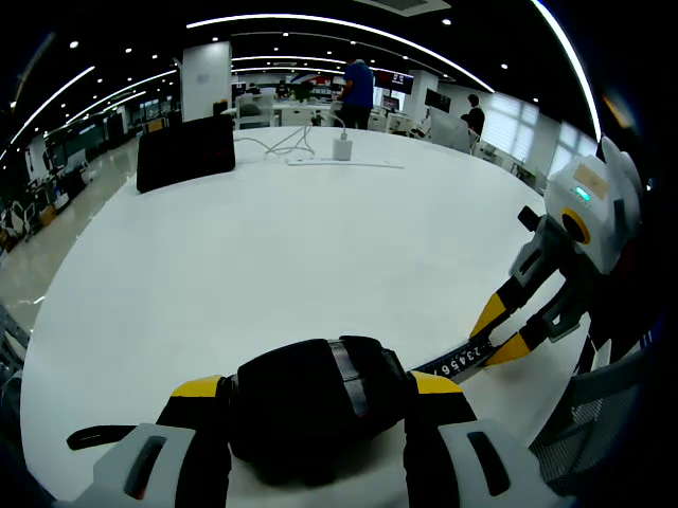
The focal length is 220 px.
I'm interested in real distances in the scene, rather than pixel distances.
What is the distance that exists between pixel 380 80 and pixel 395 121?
2.537 feet

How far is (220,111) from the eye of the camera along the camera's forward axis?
371.0 cm

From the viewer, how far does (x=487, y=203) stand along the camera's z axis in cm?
46.2

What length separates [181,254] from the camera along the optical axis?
21.8 centimetres

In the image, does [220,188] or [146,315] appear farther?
[220,188]

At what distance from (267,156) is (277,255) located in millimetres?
384

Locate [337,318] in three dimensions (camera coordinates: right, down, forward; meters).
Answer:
(0.008, 0.042, 0.183)

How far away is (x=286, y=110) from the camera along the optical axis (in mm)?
2430

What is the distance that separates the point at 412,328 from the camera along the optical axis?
0.595 feet

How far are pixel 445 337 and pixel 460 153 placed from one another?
1345mm

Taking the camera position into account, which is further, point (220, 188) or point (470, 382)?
point (220, 188)

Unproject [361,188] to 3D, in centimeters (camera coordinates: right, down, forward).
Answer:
(6.0, -14.0, 38.5)

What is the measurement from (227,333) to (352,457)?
0.419 feet

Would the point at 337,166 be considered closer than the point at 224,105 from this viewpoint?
Yes

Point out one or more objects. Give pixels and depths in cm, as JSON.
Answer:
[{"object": "tape measure", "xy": [453, 362], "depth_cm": 14.4}]

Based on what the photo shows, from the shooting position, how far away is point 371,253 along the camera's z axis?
250mm

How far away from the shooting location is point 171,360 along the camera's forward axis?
0.438 ft

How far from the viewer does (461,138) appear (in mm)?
1233
